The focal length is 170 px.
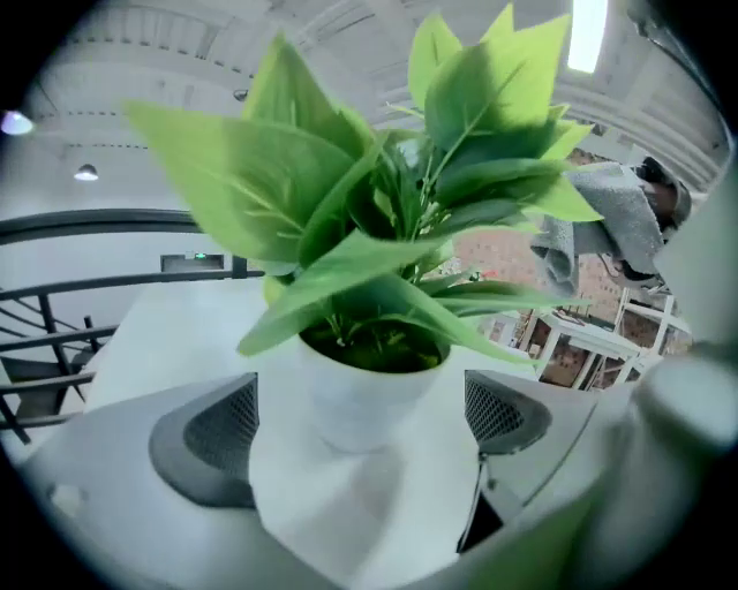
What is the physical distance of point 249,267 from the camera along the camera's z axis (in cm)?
70.0

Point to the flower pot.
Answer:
(367, 392)
